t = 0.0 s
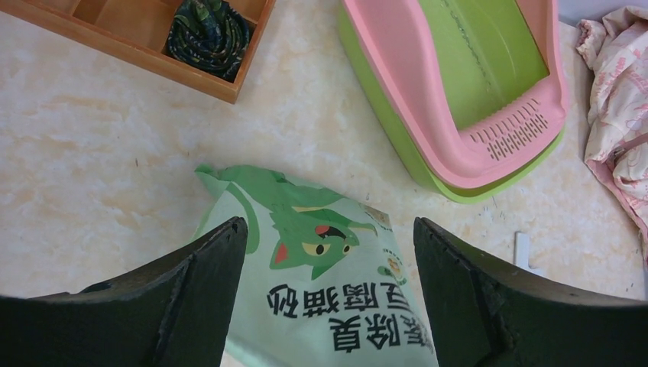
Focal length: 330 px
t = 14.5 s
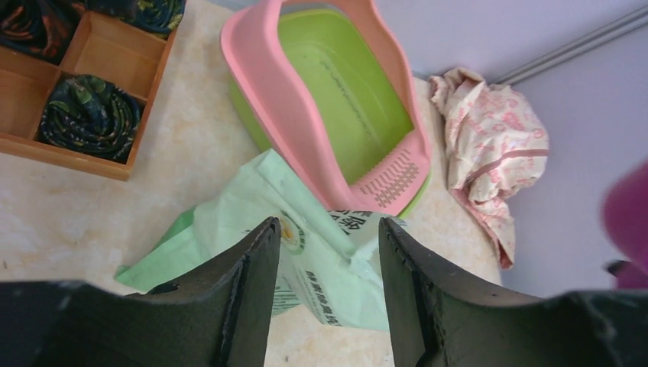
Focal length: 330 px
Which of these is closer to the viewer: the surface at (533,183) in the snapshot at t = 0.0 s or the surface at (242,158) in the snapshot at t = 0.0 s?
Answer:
surface at (242,158) in the snapshot at t = 0.0 s
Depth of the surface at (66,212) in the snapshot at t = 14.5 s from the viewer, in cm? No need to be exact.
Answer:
35
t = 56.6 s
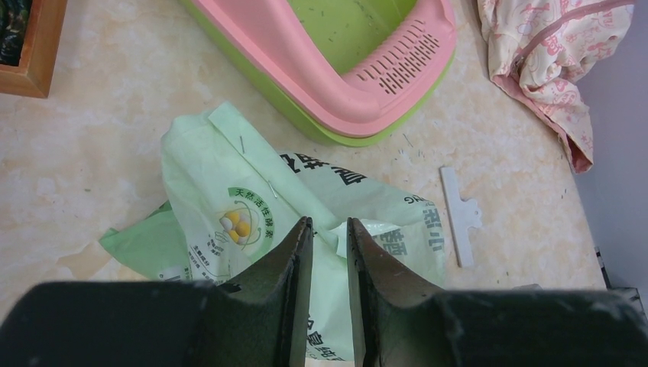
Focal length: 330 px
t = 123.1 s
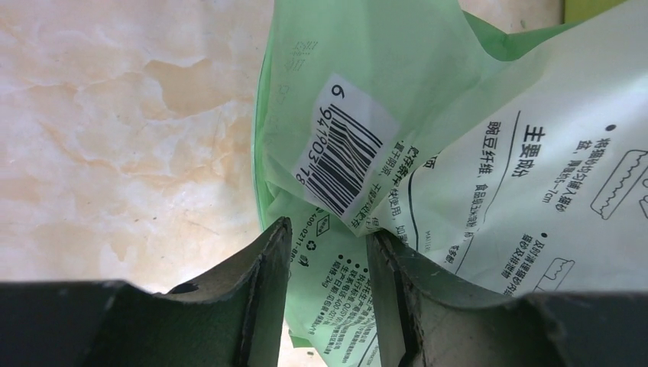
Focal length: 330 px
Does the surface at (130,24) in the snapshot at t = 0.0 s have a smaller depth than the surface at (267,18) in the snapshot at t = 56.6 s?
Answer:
No.
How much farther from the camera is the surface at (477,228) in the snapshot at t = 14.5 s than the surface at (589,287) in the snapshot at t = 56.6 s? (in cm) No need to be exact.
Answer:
21
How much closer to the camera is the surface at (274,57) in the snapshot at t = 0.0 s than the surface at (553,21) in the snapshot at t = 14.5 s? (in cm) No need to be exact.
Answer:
23
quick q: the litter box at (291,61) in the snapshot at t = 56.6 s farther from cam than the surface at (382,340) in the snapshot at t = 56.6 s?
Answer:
Yes.
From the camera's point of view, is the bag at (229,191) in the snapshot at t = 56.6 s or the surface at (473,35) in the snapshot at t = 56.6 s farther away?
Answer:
surface at (473,35) in the snapshot at t = 56.6 s
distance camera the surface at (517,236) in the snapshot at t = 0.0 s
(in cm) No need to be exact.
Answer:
54
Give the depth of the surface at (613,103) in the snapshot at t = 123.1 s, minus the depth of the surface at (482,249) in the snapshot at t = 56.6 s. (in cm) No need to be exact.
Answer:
-41
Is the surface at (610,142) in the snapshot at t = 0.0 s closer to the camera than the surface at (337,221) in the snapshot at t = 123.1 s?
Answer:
No.
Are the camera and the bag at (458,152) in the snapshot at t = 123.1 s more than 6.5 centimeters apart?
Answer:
Yes.
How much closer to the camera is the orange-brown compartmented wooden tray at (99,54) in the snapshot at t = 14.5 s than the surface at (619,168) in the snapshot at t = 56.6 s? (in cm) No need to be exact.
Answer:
22
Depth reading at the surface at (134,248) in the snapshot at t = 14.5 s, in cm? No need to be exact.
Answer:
38
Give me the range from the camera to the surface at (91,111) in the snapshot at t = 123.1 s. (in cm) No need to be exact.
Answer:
16
